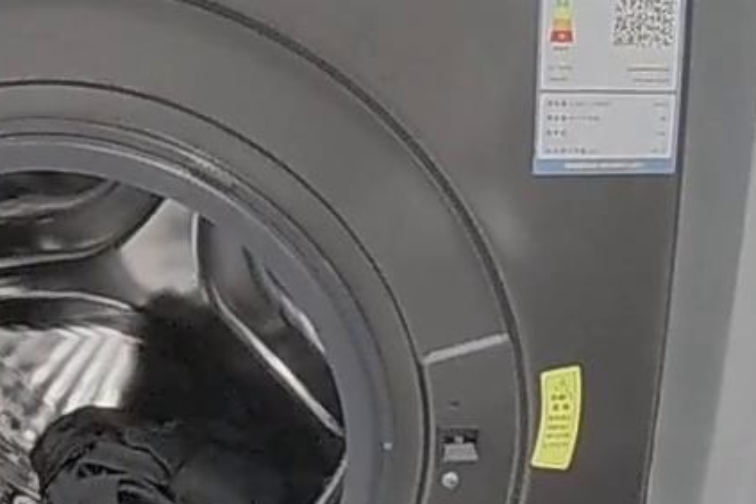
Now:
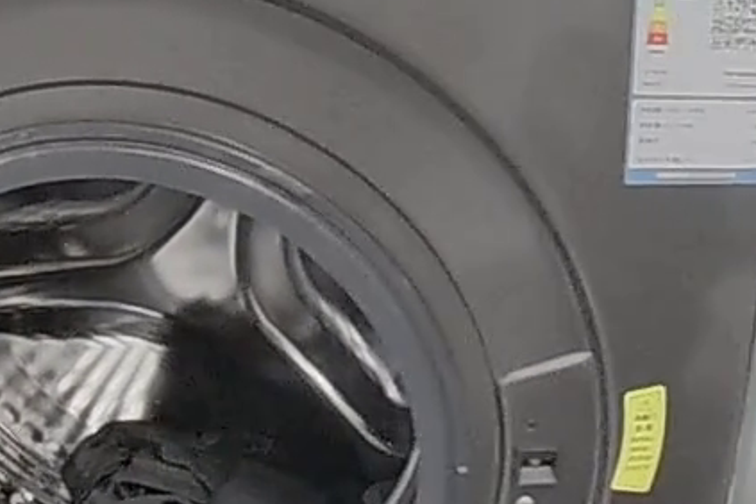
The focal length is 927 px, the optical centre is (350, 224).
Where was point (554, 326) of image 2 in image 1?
[473, 309]
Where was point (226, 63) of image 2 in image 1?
[160, 63]
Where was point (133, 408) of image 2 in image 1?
[106, 396]
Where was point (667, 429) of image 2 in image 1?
[583, 408]
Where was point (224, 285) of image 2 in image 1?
[189, 278]
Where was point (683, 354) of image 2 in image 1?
[596, 337]
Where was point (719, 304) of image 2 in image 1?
[629, 289]
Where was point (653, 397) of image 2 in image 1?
[568, 377]
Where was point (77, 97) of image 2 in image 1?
[26, 95]
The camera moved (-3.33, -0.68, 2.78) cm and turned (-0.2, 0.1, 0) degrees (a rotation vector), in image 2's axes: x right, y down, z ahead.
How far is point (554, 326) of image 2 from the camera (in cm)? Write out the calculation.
In image 1: (473, 309)
Lens distortion: small
Without the rotation = (473, 309) rotated by (0.2, -0.1, 0) degrees = (471, 306)
Parallax in x = 471 - 554 = -83 px
Pixels from centre = 471 - 350 = 121 px
Depth = (focal length * move right - pixels from centre * move ahead) / parallax = (927 * (-3.33) - 121 * 2.78) / (-83) = (-3086.91 - 336.38) / (-83) = -3423.29 / (-83) = 41.2 cm
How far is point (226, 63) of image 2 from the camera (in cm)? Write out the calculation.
In image 1: (160, 63)
Lens distortion: small
Without the rotation = (160, 63) rotated by (0.2, -0.1, 0) degrees = (158, 60)
Parallax in x = 158 - 226 = -68 px
Pixels from centre = 158 - 350 = -192 px
Depth = (focal length * move right - pixels from centre * move ahead) / parallax = (927 * (-3.33) - (-192) * 2.78) / (-68) = (-3086.91 - (-533.76)) / (-68) = -2553.15 / (-68) = 37.5 cm
